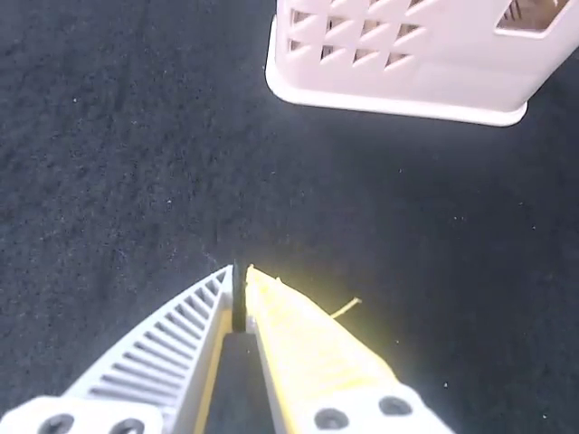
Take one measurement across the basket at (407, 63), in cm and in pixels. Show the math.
Physical size ≈ 14.7 cm
Edges: (266, 63), (561, 63)
Size in the image = 561 − 266 = 295 px
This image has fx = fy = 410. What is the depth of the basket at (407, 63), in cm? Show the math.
Distance from the camera = focal length × physical size ÷ size in the image = 410 × 14.7 ÷ 295 = 20.4 cm
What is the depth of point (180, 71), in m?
0.232
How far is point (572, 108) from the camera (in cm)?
23.8
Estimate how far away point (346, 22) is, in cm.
17.9
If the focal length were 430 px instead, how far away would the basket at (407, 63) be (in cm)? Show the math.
Distance from the camera = focal length × physical size ÷ size in the image = 430 × 14.7 ÷ 295 = 21.4 cm
